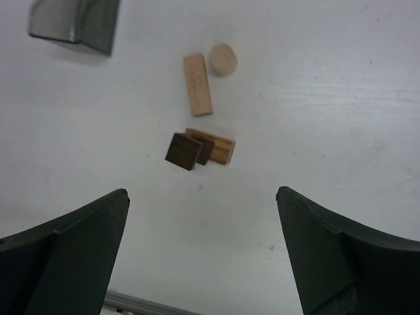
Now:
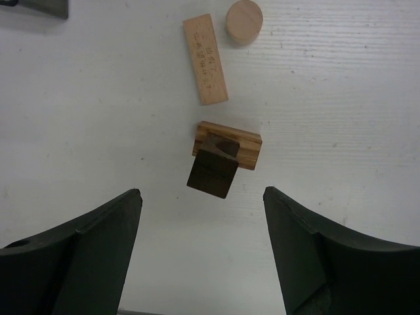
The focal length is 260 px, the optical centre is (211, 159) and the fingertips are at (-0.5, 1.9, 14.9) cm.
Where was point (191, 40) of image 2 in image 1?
[188, 70]
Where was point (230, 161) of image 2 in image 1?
[194, 142]
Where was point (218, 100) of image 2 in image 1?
[204, 112]
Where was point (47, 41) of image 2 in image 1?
[95, 70]
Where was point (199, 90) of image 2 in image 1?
[191, 105]
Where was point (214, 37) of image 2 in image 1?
[204, 69]
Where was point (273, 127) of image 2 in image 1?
[246, 136]
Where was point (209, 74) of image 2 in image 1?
[198, 93]
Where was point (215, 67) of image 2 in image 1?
[203, 88]
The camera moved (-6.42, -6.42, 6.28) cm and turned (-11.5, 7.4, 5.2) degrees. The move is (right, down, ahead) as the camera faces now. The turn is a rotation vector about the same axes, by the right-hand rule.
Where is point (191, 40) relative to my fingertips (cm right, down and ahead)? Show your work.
In image 1: (188, 70)
Lens distortion: small
Corrected for the turn = (188, 70) rotated by (11.5, -7.4, -5.2) degrees = (138, 8)
Shift in x = 138 − 191 = -53 px
Pixels from centre = 138 − 211 = -73 px
Depth = (focal length × move right − pixels from centre × move ahead) ÷ shift = (260 × (-6.42) − (-73) × 6.28) ÷ (-53) = (-1669.2 − (-458.44)) ÷ (-53) = -1210.76 ÷ (-53) = 22.8 cm
Right of the camera = (x − centre x) × depth ÷ focal length = (191 − 211) × 22.8 ÷ 260 = -1.8 cm
Down from the camera = (y − centre y) × depth ÷ focal length = (40 − 159) × 22.8 ÷ 260 = -10.4 cm
Offset = (right, down, depth) − fingertips = (-1.8, -10.4, 22.8) − (-0.5, 1.9, 14.9) = (-1.3, -12.3, 7.9) cm
If I closed now, would that point be between the fingertips? no
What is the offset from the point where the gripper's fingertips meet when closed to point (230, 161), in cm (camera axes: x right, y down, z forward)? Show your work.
In image 1: (194, 142)
Lens distortion: small
Corrected for the turn = (194, 142) rotated by (11.5, -7.4, -5.2) degrees = (155, 91)
Shift in x = 155 − 230 = -75 px
Pixels from centre = 155 − 211 = -56 px
Depth = (focal length × move right − pixels from centre × move ahead) ÷ shift = (260 × (-6.42) − (-56) × 6.28) ÷ (-75) = (-1669.2 − (-351.68)) ÷ (-75) = -1317.52 ÷ (-75) = 17.6 cm
Right of the camera = (x − centre x) × depth ÷ focal length = (230 − 211) × 17.6 ÷ 260 = 1.3 cm
Down from the camera = (y − centre y) × depth ÷ focal length = (161 − 159) × 17.6 ÷ 260 = 0.1 cm
Offset = (right, down, depth) − fingertips = (1.3, 0.1, 17.6) − (-0.5, 1.9, 14.9) = (1.8, -1.8, 2.7) cm
If I closed now, would that point be between the fingertips? no
